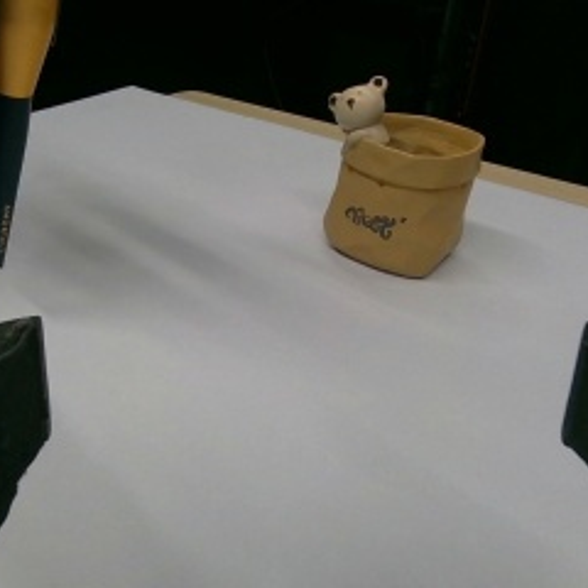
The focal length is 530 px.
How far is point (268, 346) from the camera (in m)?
0.270
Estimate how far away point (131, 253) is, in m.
0.348
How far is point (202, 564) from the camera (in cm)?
17.8
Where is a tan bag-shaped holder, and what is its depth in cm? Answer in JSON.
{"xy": [395, 214], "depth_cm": 29.9}
